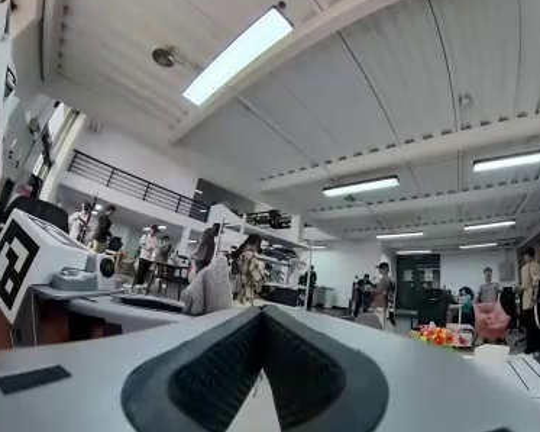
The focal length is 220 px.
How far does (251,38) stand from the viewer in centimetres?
122.9

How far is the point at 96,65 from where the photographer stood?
1.84m

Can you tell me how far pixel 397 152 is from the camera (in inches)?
104.47

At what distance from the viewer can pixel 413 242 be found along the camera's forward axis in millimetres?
5638

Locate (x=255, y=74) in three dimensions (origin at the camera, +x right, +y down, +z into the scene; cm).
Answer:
(-12.5, -125.6, 171.1)

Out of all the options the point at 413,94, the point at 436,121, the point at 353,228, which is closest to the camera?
the point at 413,94

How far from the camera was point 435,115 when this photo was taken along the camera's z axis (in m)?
2.02

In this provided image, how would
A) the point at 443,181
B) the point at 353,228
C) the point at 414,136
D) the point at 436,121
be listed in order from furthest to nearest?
the point at 353,228
the point at 443,181
the point at 414,136
the point at 436,121

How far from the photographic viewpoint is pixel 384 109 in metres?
2.13

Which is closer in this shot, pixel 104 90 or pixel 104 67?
pixel 104 67

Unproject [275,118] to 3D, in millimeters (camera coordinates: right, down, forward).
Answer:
(77, -1226, 2573)

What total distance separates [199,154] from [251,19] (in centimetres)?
261.8

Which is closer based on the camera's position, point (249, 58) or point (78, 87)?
point (249, 58)

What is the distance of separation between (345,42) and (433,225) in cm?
563.4

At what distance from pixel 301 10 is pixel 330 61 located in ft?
1.80

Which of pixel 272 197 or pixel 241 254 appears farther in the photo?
pixel 272 197

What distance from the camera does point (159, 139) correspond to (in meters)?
2.97

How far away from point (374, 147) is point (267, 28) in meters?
2.26

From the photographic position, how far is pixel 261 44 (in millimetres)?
1265

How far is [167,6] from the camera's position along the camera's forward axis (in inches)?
49.19

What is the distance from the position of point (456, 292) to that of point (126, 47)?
27.591 feet

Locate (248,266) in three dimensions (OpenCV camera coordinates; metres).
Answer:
(-0.250, 0.582, 2.502)

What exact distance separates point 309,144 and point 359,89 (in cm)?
117.5
